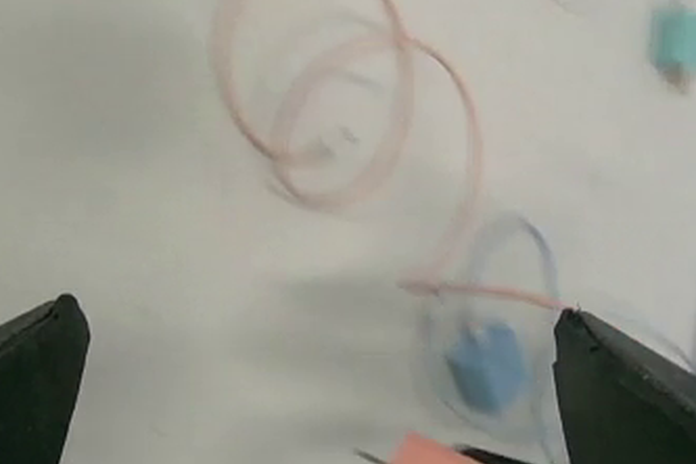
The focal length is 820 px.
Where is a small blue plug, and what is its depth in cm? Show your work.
Location: (490, 368)
Edges: (476, 331), (502, 410)
Size in the image = sqrt((502 - 476)^2 + (410 - 331)^2) = 83 px
Physical size ≈ 5.3 cm
Depth = focal length * physical size / size in the image = 820 * 5.3 / 83 = 52.4 cm
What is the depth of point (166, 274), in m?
0.383
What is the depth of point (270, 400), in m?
0.432
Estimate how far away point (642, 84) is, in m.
0.624
